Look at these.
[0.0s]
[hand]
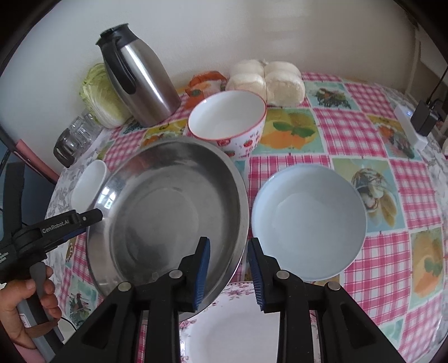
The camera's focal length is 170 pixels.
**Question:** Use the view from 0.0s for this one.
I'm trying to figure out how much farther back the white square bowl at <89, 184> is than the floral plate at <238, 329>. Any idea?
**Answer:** 13.0 centimeters.

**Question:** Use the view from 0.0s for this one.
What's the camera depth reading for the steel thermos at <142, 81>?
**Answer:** 26.6 centimeters.

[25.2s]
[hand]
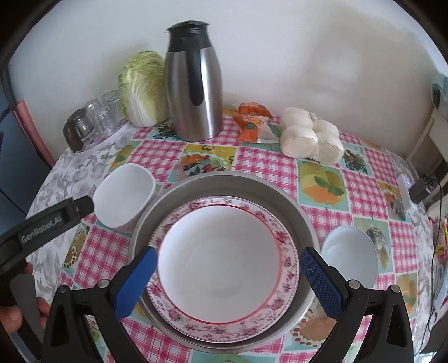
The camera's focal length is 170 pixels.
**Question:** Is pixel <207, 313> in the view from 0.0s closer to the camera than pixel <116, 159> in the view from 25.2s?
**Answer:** Yes.

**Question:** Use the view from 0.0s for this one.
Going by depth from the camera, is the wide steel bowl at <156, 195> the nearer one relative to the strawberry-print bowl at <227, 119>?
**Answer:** Yes.

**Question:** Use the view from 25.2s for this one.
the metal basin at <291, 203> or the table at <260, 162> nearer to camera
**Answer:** The metal basin.

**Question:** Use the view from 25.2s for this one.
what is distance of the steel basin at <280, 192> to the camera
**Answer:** 23.0 centimeters.

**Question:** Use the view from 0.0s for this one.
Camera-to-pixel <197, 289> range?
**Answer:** 7.2 centimeters.

